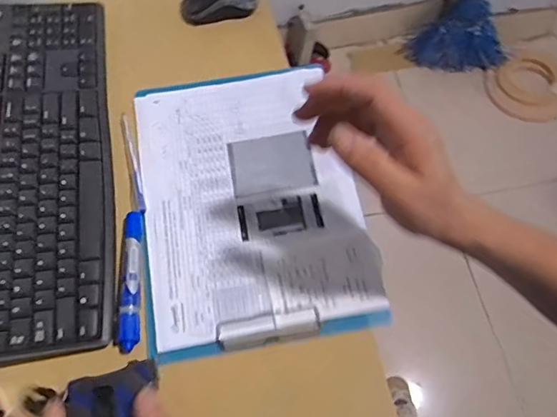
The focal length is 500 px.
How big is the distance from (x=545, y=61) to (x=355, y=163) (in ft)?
6.387

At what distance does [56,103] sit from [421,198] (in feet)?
1.374

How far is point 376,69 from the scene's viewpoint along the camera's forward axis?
2081 mm

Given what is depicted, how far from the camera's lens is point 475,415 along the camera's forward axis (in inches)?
75.95

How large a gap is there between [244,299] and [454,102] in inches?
74.85

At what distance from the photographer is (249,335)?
1.495 ft

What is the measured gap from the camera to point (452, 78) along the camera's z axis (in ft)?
6.651

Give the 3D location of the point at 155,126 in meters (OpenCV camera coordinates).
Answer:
(-0.140, -0.094, 0.565)

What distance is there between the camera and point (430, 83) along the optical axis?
81.15 inches

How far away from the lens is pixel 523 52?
1.937 m

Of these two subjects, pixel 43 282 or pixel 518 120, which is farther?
pixel 518 120

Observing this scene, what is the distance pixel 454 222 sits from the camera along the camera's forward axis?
1.163 ft

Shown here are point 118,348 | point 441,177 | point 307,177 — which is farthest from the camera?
point 307,177

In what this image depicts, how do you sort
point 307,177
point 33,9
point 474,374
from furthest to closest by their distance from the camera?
point 474,374, point 33,9, point 307,177

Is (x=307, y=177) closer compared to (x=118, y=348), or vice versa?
(x=118, y=348)

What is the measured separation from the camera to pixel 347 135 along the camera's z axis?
0.328 meters

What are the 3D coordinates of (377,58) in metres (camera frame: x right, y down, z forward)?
(0.407, -0.616, 2.035)

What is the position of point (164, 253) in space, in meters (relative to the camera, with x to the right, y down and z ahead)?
(-0.113, 0.045, 0.495)

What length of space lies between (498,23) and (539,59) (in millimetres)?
210

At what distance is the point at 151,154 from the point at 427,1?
5.942ft

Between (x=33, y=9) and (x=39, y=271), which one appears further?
(x=33, y=9)

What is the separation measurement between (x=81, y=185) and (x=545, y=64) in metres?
1.957

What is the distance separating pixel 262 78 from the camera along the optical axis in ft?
1.948
